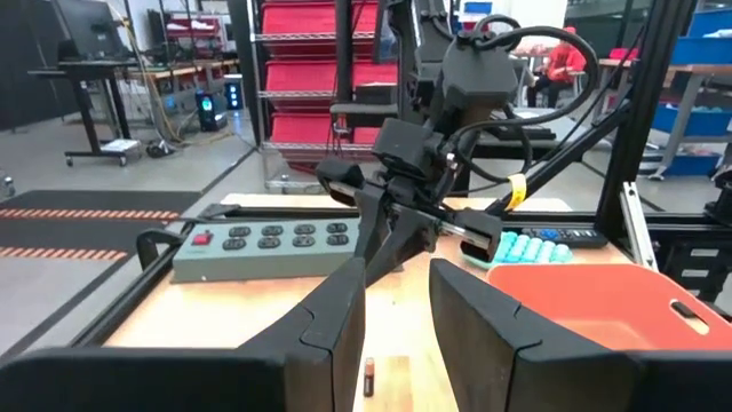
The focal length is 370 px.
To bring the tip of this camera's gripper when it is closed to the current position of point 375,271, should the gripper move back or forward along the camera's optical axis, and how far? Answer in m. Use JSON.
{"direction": "forward", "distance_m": 0.211}

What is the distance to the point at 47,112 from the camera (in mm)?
4468

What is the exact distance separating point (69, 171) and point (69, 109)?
180.7cm

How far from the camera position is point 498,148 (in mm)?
1051

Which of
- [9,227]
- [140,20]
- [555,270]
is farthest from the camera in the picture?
[140,20]

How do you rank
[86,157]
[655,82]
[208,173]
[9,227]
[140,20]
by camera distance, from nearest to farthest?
[655,82], [9,227], [208,173], [86,157], [140,20]

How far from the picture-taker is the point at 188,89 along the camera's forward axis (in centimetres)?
496.2

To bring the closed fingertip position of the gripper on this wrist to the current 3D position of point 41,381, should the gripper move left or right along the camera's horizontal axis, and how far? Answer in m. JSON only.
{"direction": "left", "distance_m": 0.041}

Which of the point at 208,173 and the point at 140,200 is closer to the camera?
the point at 140,200

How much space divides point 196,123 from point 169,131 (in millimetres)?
800

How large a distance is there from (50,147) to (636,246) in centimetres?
548.7

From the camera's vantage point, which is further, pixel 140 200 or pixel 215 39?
pixel 215 39

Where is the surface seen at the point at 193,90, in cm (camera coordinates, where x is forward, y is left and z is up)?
(503.2, 239.3, 162.2)

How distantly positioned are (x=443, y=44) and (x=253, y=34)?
225.7 centimetres

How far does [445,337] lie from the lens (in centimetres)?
9.0

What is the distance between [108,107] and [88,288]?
9.332 feet

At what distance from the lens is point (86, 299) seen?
1.789m

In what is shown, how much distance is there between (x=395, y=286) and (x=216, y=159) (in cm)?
378.7

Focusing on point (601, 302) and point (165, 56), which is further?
point (165, 56)

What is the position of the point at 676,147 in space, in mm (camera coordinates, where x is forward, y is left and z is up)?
(3147, -2639, 538)

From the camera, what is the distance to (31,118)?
4.287 metres

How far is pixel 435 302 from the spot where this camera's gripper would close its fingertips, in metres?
0.015

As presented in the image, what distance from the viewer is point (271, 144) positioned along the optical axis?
2.581 metres

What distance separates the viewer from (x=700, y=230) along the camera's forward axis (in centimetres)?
64.1

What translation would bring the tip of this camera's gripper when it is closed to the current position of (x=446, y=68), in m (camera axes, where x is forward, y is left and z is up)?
(0.190, -0.053, 0.134)

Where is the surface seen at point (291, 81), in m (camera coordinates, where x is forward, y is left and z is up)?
(2.382, 0.502, 0.824)

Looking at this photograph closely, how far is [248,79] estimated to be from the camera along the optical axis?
9.499 ft
